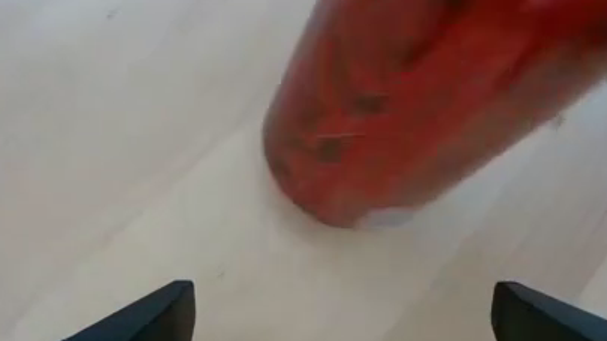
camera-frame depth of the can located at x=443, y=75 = 9.9 cm
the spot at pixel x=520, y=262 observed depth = 19.2 cm
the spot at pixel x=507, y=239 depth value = 19.5 cm
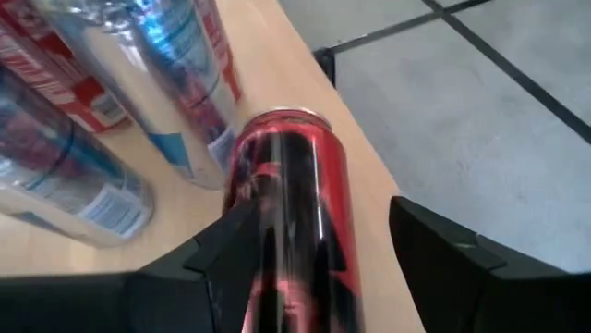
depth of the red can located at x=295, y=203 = 11.0 cm
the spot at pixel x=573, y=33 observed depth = 158.5 cm
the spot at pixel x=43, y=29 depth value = 15.7 cm
